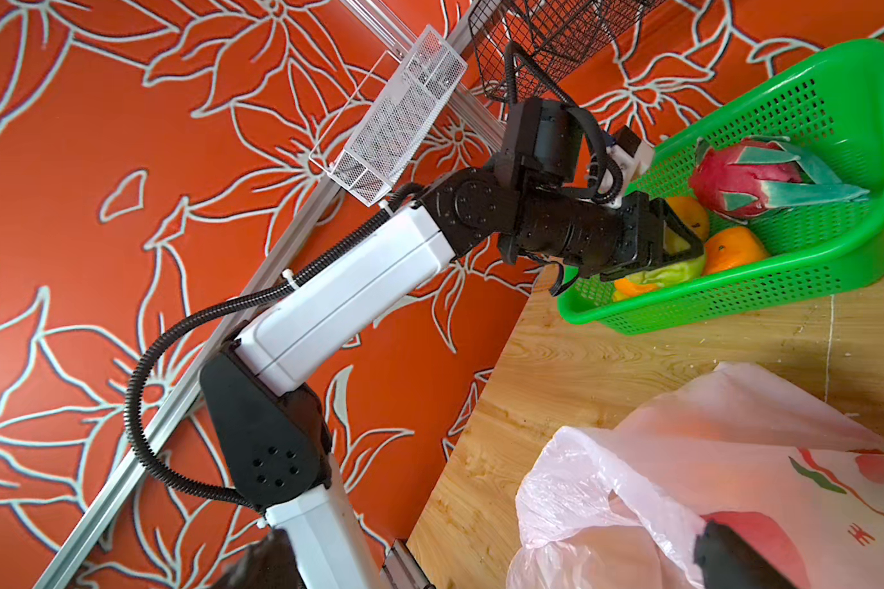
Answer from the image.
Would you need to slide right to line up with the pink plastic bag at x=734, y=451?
Yes.
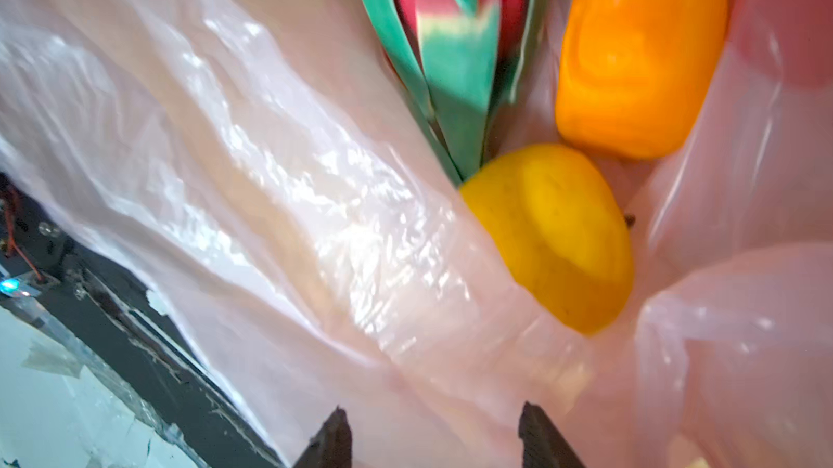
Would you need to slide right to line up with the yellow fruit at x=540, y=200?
Yes.
